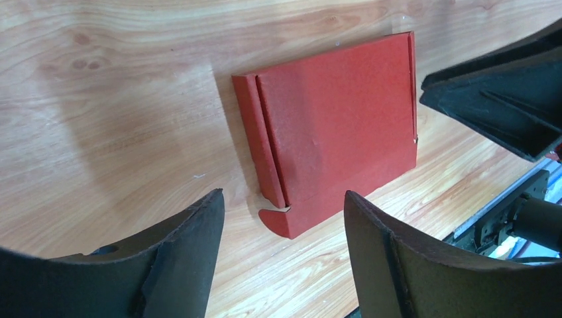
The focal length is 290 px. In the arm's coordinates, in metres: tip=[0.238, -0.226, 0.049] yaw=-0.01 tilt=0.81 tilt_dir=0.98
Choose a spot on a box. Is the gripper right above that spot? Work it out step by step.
Box: pixel (338, 126)
Where the gripper would land: (260, 180)
Error right in the image: about 0.048 m
Error up in the image: about 0.032 m
Image right, in the arm's axes = (cos(yaw), sin(yaw)) = (cos(-0.01), sin(-0.01)) = (1.000, -0.010)
Image up, in the arm's axes = (-sin(yaw), cos(yaw)) = (0.010, 1.000)
Move = error right * image right + error up * image up = 0.048 * (1.000, -0.010) + 0.032 * (0.010, 1.000) = (0.048, 0.032) m
Goal = tip + move = (0.238, -0.226) + (0.048, 0.032) = (0.286, -0.194) m
Distance to move = sqrt(0.048^2 + 0.032^2) = 0.058 m
Lined up (within 0.02 m)? 0.058 >= 0.02, so no
